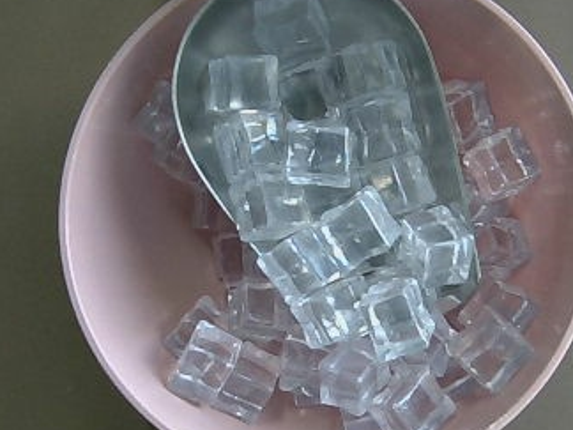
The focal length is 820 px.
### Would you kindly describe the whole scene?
A round pink bowl sits on a plain, dull brownish-grey surface, seen from above. Inside it are many clear cubes that look like ice, some loose in the bowl and others gathered on a grey-green scoop. The scoop reaches in from the top of the view, and cubes are spilling over its front edge.

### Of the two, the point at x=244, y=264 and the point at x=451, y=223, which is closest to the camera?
It's the point at x=451, y=223.

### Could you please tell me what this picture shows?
It shows a pink bowl holding clear, ice-like cubes and a greyish scoop that is also loaded with cubes.

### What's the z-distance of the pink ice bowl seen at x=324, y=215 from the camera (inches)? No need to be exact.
I'd say 12 inches.

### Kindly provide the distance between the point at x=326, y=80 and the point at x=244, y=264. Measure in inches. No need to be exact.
About 4 inches, straight-line.

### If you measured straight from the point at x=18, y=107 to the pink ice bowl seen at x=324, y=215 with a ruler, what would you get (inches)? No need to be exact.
Estimated: 8 inches.

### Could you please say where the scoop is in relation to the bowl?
The scoop is in the bowl, among the clear cubes.

